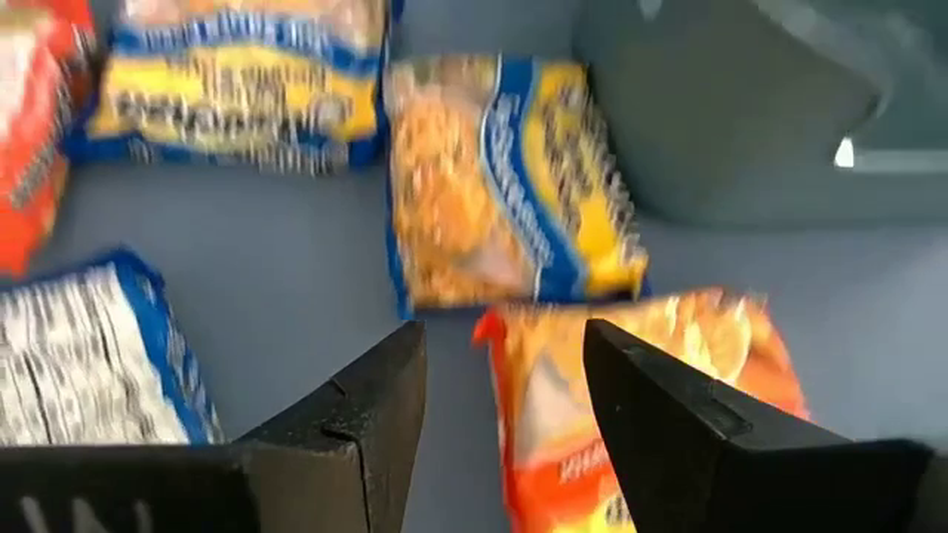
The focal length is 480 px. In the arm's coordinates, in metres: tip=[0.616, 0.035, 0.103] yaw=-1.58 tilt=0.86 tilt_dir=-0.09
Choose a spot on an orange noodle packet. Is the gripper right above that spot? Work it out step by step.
Orange noodle packet: pixel (557, 418)
Going straight down, the gripper lands at: (477, 419)
Gap right in the picture: about 0.023 m
Gap up in the picture: about -0.005 m
Picture right, in the arm's axes = (cos(yaw), sin(yaw)) = (cos(-1.58), sin(-1.58)) = (-0.009, -1.000)
Picture up, in the arm's axes = (-sin(yaw), cos(yaw)) = (1.000, -0.009)
Move = gap right * picture right + gap up * picture up = 0.023 * (-0.009, -1.000) + (-0.005) * (1.000, -0.009) = (-0.005, -0.023) m
New position = tip + move = (0.616, 0.035) + (-0.005, -0.023) = (0.611, 0.012) m
Length of the move = sqrt((-0.005)^2 + (-0.023)^2) = 0.024 m
Lined up (within 0.02 m)? 0.024 >= 0.02, so no
